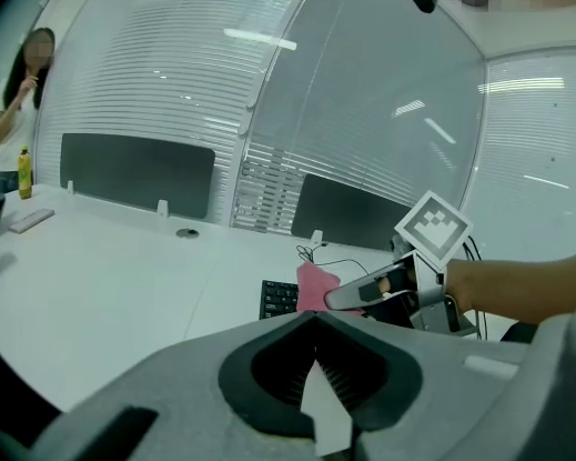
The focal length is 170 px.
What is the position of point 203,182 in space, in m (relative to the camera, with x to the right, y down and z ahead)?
(-0.286, -0.158, 0.536)

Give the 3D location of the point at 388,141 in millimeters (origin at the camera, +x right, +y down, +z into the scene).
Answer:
(417, -385, 581)

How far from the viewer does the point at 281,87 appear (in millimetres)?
485

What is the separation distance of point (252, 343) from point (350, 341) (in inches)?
1.78

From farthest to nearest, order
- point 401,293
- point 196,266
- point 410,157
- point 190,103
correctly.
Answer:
point 410,157
point 190,103
point 196,266
point 401,293

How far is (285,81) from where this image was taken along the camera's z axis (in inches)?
18.81

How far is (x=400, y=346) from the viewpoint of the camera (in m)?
0.05

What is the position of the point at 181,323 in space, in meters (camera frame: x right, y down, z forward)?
(-0.169, 0.142, 0.225)

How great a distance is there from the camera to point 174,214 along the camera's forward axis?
0.57m

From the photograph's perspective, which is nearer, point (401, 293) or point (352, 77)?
point (401, 293)

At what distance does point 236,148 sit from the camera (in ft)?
1.74

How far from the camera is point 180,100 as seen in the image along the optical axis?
0.46 m

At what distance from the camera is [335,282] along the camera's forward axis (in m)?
0.23

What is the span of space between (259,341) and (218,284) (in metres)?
0.30

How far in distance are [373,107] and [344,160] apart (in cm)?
26.3

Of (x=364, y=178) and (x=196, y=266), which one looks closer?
(x=196, y=266)

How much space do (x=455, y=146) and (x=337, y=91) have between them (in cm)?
76.6

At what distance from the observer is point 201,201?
1.834 ft

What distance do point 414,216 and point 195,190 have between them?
610 millimetres

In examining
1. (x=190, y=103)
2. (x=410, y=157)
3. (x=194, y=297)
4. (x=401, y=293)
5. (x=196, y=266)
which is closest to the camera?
(x=401, y=293)

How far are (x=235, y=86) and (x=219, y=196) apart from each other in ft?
1.27

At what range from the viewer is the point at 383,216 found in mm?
654

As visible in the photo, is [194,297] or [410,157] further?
[410,157]
